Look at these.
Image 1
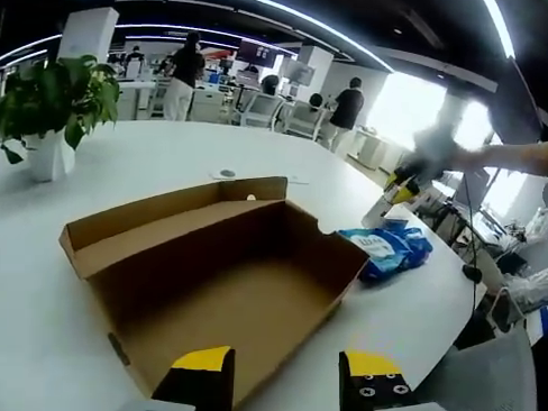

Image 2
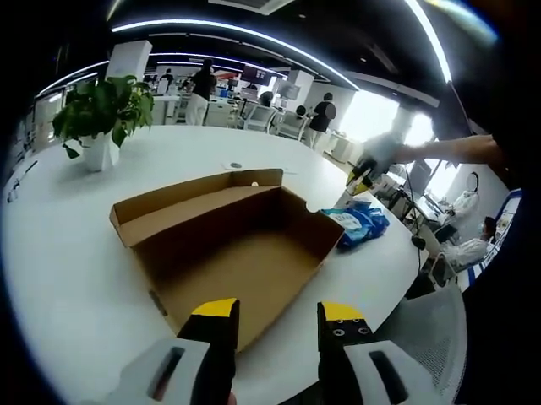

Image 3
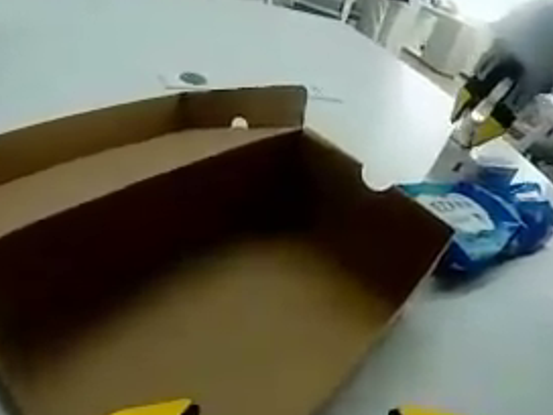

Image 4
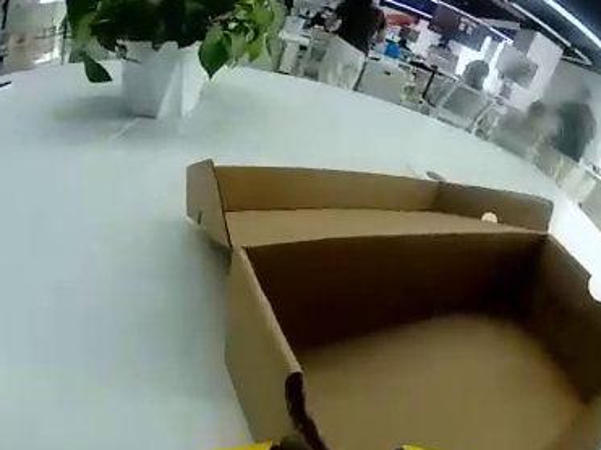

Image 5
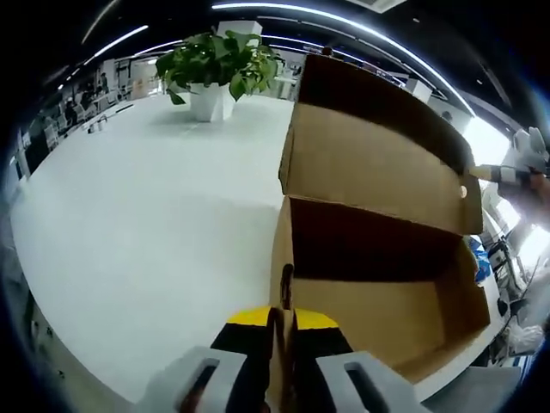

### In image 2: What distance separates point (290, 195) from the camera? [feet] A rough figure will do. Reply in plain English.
Roughly 1ft from the viewpoint.

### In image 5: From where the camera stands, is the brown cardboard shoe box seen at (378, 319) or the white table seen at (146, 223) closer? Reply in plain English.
The brown cardboard shoe box is the nearer one.

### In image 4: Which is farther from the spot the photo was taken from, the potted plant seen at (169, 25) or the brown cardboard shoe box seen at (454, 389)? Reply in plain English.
That would be the potted plant.

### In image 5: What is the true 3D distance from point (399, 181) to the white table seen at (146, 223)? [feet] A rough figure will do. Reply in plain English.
About 1ft, straight-line.

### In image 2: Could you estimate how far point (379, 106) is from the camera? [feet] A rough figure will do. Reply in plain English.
That's 11ft.

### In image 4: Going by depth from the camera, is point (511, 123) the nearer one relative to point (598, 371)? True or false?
False

